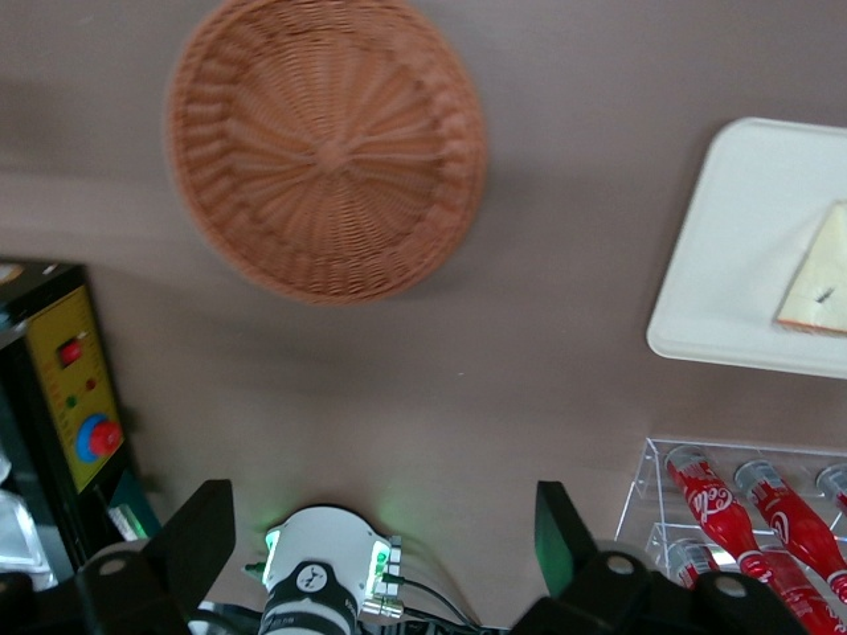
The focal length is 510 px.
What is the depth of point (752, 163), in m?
0.511
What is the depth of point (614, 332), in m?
0.603
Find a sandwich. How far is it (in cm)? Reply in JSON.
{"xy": [821, 271], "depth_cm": 55.8}
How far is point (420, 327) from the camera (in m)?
0.609
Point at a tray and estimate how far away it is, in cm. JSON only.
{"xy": [741, 237], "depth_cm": 54.5}
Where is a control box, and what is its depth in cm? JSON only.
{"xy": [68, 384], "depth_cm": 57.0}
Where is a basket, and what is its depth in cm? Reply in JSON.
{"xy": [324, 147], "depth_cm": 51.1}
